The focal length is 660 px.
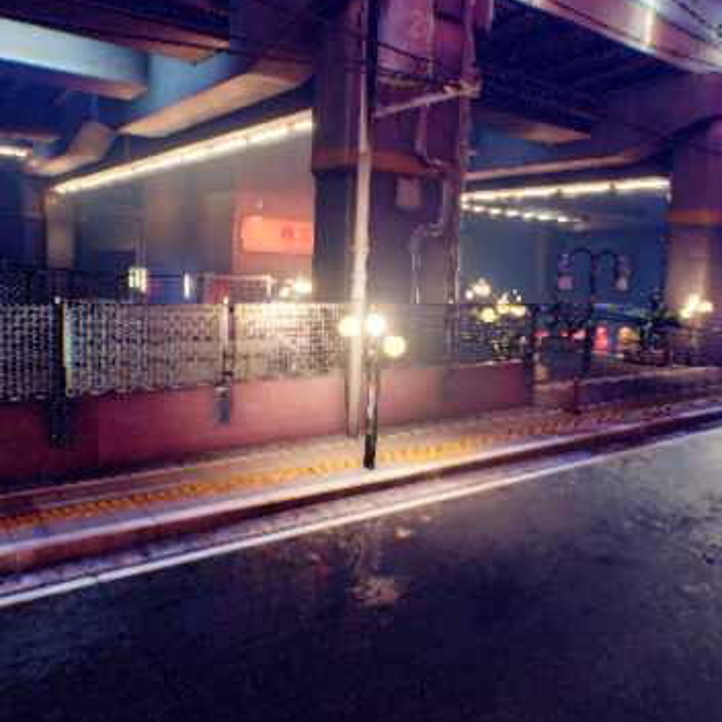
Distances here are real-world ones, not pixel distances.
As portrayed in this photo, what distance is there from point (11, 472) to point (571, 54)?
18756mm

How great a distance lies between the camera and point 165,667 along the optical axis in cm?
509

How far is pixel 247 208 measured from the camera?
29774mm

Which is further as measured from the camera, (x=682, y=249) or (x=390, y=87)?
(x=682, y=249)

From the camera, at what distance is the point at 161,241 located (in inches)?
1459

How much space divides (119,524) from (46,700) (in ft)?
8.59

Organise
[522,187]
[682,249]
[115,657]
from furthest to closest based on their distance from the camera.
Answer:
[522,187]
[682,249]
[115,657]

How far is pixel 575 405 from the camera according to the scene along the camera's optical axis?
550 inches

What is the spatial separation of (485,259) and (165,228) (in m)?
46.4

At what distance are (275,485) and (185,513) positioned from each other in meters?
1.41

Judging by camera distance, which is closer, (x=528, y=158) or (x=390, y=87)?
(x=390, y=87)

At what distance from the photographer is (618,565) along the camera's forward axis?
7206 millimetres

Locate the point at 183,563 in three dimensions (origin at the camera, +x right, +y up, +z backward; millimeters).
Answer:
(-1814, -2049, -6812)

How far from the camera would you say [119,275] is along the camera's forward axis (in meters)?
19.1

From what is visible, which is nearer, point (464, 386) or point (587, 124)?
point (464, 386)

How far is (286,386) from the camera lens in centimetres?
1045

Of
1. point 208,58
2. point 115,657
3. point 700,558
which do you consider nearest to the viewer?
point 115,657

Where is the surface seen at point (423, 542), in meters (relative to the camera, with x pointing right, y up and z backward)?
(0.72, -2.05, -7.57)

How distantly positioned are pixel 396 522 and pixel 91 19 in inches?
488

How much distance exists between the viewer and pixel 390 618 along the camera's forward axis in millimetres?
5928

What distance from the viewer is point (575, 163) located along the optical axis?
78.4ft

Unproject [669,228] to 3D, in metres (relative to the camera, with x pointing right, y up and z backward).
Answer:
(10.32, 4.48, -21.75)

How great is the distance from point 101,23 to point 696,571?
585 inches
